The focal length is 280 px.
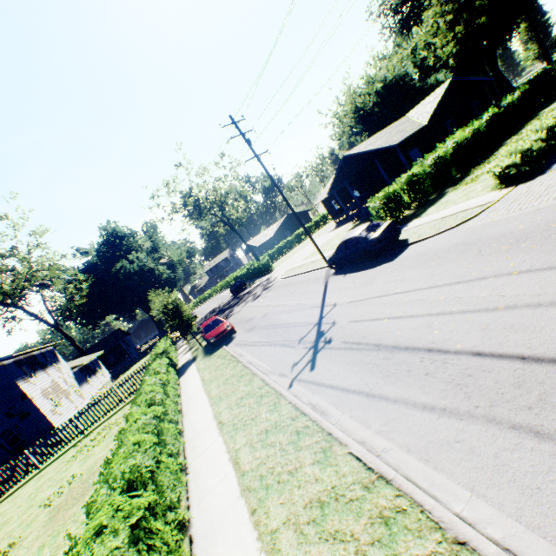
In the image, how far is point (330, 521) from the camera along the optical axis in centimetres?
390

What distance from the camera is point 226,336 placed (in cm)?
1791

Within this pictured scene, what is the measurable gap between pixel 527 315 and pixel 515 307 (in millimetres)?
371

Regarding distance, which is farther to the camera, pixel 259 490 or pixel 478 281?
pixel 478 281

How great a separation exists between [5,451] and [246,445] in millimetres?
26818

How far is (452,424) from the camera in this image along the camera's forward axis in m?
4.19

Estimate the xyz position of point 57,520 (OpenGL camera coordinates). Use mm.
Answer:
(-7780, -8577, -9820)

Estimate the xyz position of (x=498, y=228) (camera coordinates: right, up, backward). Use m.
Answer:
(6.98, 1.56, -8.81)

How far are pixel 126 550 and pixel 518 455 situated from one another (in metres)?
4.97

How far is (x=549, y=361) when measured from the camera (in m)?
4.11

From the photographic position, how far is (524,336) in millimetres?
4754

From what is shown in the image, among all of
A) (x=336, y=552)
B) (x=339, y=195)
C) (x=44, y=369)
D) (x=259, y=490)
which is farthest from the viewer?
(x=339, y=195)

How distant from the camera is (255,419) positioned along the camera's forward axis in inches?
295

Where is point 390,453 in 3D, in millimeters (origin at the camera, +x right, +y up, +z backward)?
(1780, -2770, -4398)

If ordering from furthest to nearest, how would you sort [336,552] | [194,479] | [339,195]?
[339,195] → [194,479] → [336,552]

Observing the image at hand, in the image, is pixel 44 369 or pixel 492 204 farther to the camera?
pixel 44 369

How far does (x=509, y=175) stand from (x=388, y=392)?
1166 centimetres

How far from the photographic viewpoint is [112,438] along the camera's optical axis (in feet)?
48.6

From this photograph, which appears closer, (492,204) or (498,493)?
(498,493)

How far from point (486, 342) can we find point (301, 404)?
4136mm

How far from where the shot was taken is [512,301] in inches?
223

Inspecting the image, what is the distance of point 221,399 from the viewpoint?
1013cm

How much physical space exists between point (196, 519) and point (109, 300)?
57.5 m
